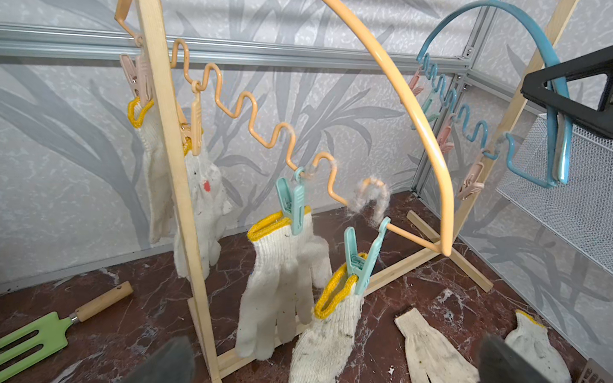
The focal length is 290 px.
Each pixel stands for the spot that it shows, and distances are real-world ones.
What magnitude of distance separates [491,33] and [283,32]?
0.548 m

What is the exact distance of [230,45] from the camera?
472 millimetres

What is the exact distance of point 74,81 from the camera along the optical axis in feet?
1.472

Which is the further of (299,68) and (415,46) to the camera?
(415,46)

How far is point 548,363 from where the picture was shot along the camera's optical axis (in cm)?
52.7

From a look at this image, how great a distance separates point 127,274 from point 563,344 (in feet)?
2.991

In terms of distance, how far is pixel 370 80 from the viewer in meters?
0.675

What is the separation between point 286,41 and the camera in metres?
0.543

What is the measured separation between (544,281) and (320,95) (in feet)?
2.303

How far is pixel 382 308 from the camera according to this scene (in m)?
0.593

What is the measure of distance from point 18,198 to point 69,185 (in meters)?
0.067

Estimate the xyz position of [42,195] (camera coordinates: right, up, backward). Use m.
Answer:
(-0.432, -0.005, -0.518)

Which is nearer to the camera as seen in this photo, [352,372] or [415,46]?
[352,372]

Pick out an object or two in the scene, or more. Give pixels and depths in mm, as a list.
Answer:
- cuff (529, 318): 596 mm

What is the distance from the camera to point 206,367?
480mm

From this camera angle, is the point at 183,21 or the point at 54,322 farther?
the point at 54,322

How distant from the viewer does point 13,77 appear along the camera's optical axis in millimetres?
420

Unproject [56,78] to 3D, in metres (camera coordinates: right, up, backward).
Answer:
(-0.348, 0.150, -0.438)
